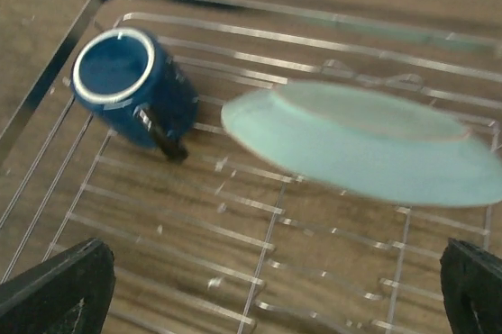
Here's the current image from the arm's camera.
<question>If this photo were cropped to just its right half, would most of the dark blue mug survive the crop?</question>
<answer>No.</answer>
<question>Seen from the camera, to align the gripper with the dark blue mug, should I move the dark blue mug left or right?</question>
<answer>Right.</answer>
